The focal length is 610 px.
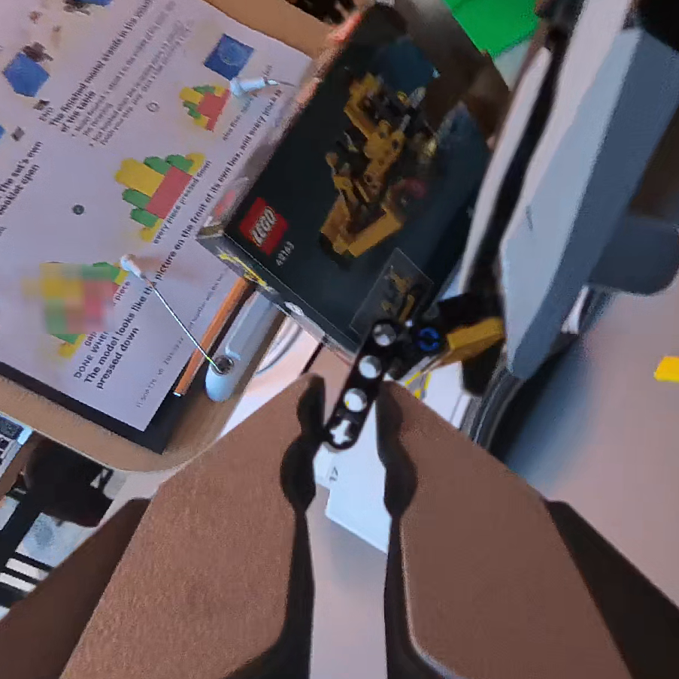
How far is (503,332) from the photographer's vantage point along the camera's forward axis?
0.437ft

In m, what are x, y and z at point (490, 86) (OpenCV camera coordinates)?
(0.091, -0.144, 0.392)

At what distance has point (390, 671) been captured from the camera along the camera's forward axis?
74 mm

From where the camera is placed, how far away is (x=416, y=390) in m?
0.260

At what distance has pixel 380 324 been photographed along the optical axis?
0.135 meters

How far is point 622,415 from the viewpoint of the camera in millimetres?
210

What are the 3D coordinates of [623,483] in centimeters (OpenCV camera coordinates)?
(9.4, 4.9, 19.2)

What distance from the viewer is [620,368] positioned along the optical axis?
0.226 metres

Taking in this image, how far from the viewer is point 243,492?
0.094 metres

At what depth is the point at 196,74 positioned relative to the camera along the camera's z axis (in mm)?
437

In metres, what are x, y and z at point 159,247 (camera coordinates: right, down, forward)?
(-0.109, -0.050, 0.385)

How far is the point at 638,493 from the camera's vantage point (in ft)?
0.610
